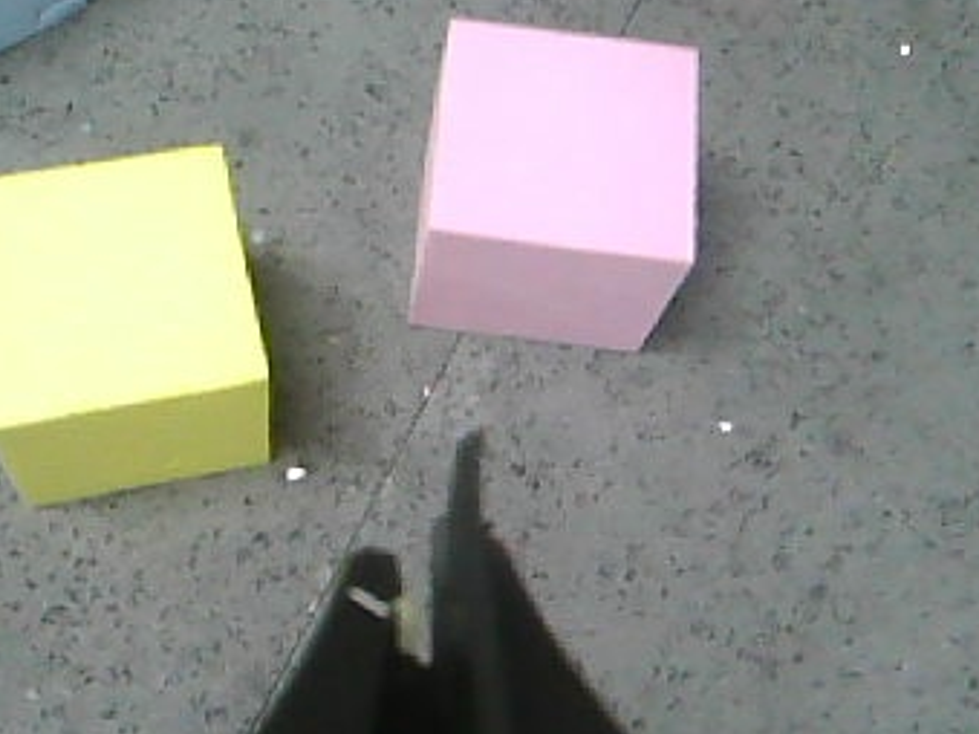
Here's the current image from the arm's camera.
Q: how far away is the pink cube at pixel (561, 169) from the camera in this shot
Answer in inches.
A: Somewhere near 13.2 in.
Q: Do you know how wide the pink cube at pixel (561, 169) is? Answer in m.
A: 0.064 m or so.
